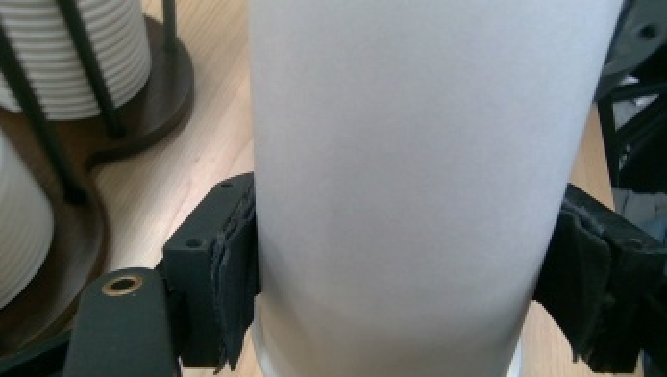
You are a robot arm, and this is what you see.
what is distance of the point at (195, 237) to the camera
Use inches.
The point at (195, 237) sits about 2.9 inches away.
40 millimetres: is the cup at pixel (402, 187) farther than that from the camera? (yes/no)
yes
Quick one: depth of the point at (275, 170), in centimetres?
7.1 centimetres or so.
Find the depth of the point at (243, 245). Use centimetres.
The camera is 8.3 centimetres from the point at (243, 245).
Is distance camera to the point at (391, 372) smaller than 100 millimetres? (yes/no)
yes
